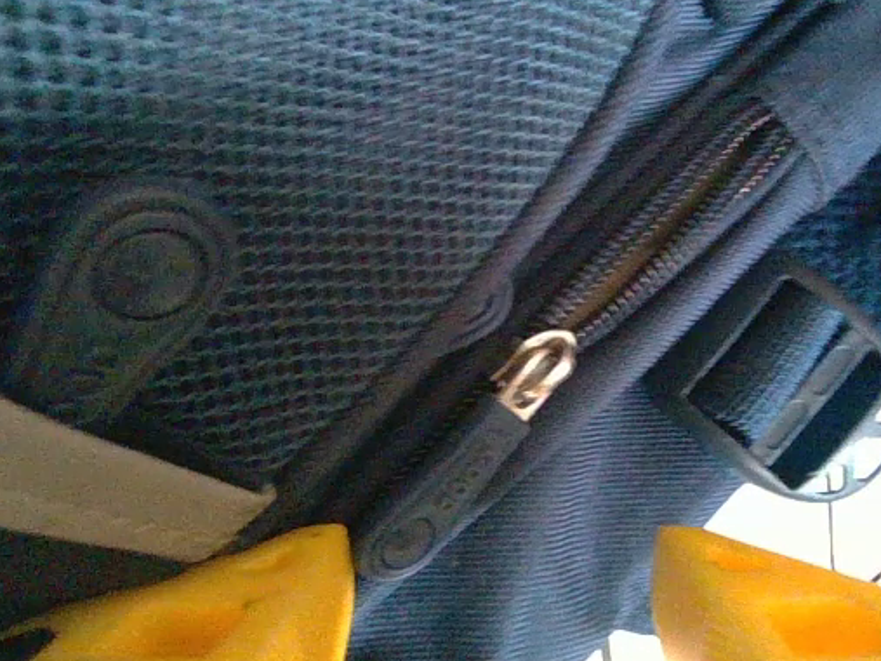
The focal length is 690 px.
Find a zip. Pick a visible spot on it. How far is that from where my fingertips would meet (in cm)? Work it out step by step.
Where the fingertips would meet: at (500, 559), depth ≈ 9.4 cm
Zip: at (715, 186), depth ≈ 10.3 cm
Ahead = object depth - fingertip depth = 10.3 - 9.4 = 0.9 cm
Right of the fingertips ≈ 3.2 cm
Down from the fingertips ≈ -5.2 cm
Straight-line distance = √(ahead² + right² + down²) = √(0.9² + 3.2² + (-5.2)²) = 6.2 cm
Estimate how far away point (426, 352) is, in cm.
8.8
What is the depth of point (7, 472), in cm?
6.2
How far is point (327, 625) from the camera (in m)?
0.082
